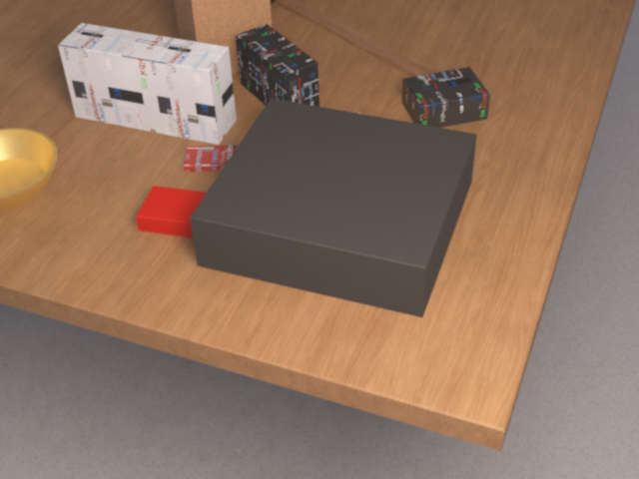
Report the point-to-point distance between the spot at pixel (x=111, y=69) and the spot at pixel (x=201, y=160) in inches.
5in
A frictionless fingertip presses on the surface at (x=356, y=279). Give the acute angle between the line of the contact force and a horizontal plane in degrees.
0 deg
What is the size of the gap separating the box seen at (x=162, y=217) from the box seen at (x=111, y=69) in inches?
4in
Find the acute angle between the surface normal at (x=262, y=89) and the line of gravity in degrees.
90 deg
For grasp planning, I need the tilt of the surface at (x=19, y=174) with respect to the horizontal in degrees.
0 deg
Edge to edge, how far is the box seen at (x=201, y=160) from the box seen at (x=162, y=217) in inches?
2in
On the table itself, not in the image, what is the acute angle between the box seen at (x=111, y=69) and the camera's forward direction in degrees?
69 deg
